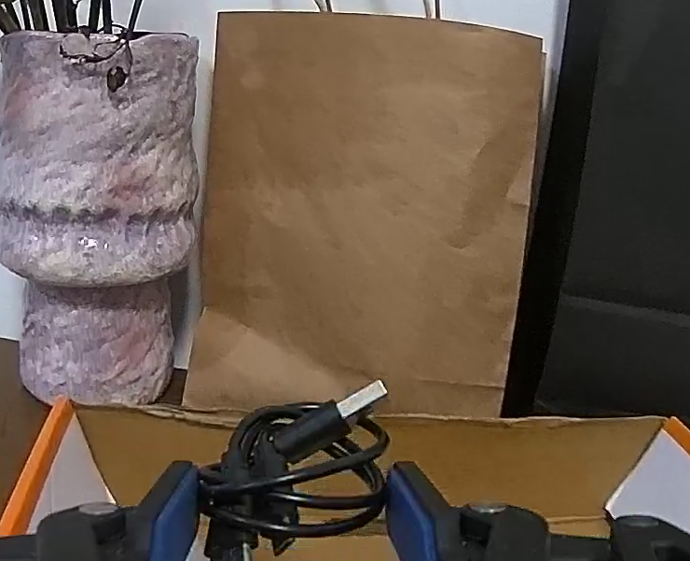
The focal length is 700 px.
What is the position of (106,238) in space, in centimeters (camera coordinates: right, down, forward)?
(-13.6, -2.5, 38.2)

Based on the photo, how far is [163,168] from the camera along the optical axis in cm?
39.5

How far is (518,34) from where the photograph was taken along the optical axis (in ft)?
1.290

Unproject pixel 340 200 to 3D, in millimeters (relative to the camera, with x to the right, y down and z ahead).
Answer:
(-2, -48, 418)

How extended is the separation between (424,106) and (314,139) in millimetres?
70

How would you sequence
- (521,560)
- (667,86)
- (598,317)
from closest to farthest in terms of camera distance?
(521,560)
(667,86)
(598,317)

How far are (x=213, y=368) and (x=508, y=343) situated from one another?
19.1 centimetres

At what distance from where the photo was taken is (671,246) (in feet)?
1.176

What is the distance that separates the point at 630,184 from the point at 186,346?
0.319 meters

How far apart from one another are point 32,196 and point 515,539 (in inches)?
13.80

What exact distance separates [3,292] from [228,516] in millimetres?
474

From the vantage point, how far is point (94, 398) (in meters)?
0.421

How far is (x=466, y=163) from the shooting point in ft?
1.327

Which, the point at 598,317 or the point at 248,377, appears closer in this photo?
the point at 598,317

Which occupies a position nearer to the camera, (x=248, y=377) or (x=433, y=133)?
(x=433, y=133)

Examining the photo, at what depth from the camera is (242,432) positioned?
6.30 inches

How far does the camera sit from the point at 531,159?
409mm

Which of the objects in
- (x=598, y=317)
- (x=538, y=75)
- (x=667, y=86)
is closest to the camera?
(x=667, y=86)

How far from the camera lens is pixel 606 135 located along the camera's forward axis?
34.7 cm

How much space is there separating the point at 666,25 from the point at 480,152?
0.134m

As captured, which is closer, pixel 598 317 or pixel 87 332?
pixel 598 317

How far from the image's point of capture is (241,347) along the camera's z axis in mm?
453

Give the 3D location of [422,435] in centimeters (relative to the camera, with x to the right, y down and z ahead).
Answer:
(4.0, 7.7, 34.4)
